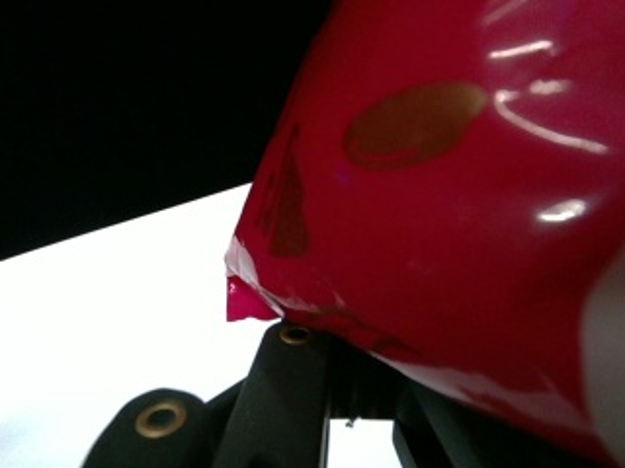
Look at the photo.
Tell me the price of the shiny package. Can't tell from the photo.
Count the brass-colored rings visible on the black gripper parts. There are two brass-colored rings.
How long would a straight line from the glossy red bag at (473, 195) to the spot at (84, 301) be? around 31.0 centimeters
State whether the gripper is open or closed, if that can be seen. Can't tell; the fingertips are hidden.
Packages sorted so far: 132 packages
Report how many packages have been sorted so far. So far, 132 packages have been sorted.
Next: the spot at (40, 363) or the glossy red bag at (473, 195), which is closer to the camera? the glossy red bag at (473, 195)
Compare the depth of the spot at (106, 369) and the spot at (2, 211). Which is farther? the spot at (2, 211)
